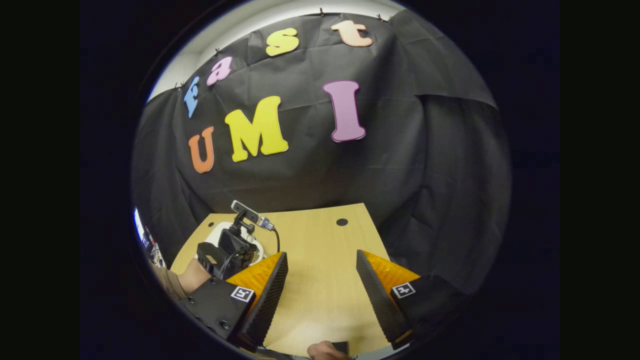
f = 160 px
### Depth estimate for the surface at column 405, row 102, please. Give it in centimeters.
That's 60.5 centimeters.

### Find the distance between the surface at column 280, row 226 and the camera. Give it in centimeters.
Somewhere near 78.0 centimeters.

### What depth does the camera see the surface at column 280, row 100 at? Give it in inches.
24.7 inches or so.

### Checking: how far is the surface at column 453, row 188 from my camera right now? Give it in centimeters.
62.0 centimeters or so.

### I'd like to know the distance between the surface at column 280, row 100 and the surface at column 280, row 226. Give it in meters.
0.685 meters

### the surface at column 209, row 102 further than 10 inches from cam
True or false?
True.

